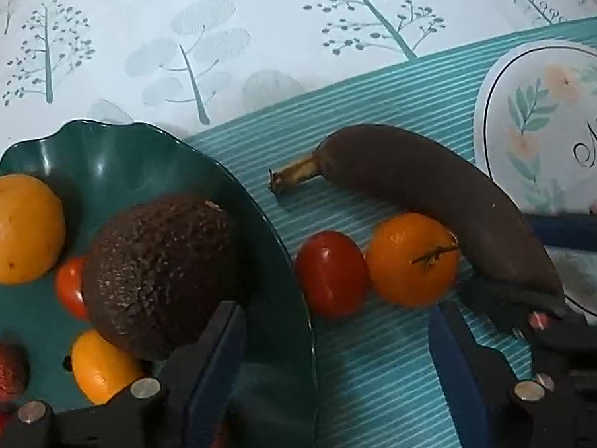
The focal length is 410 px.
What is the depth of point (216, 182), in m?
0.172
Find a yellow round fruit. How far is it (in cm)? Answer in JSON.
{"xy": [16, 215], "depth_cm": 14.2}
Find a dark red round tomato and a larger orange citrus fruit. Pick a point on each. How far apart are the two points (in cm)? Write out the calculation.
Dark red round tomato: at (328, 266), depth ≈ 16.0 cm
Larger orange citrus fruit: at (413, 257), depth ≈ 15.5 cm
Gap across the image ≈ 3.3 cm
Depth gap = 16.0 - 15.5 = 0.5 cm
Straight-line distance = sqrt(gap across the image^2 + depth gap^2) = sqrt(3.3^2 + 0.5^2) = 3.3 cm
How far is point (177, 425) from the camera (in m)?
0.065
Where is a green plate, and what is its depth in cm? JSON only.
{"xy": [101, 170], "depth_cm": 18.4}
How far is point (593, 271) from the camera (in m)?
0.189
